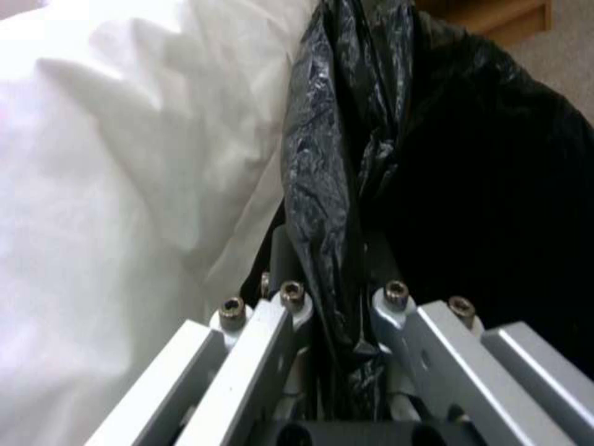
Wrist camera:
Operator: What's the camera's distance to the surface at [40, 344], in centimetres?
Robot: 14.0cm
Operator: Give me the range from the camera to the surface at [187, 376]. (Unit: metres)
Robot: 0.072m
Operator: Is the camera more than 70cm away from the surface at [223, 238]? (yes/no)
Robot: no
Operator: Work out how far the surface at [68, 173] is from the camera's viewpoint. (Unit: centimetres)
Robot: 16.6cm
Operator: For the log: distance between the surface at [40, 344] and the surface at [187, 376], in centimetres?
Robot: 11.6cm
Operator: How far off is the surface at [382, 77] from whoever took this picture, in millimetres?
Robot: 118mm
